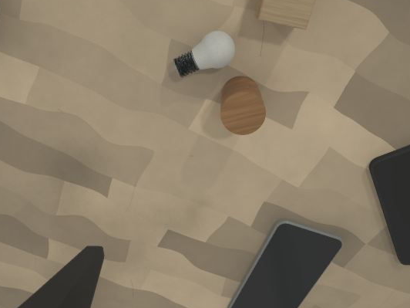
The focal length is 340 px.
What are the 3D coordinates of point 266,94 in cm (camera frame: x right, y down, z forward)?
(5.3, -5.2, 29.3)

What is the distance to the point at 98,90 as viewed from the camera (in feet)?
0.983

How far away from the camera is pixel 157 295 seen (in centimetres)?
41.5

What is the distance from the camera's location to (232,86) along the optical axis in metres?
0.265

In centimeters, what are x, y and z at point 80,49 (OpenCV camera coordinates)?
(-10.3, -8.7, 28.4)

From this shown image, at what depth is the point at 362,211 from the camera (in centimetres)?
34.4

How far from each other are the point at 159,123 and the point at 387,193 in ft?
0.742

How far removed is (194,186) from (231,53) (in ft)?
0.457

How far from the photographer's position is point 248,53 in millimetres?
279

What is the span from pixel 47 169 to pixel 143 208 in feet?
0.339

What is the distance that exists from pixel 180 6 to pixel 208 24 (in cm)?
2.5

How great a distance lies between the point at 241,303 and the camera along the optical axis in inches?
15.80

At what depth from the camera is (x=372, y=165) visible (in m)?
0.312

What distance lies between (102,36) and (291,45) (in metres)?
0.153

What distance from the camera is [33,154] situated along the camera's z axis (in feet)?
1.089

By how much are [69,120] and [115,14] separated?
10.5 centimetres

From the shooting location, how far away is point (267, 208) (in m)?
0.348

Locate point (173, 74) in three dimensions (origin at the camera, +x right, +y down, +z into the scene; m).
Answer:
(-0.027, -0.067, 0.290)
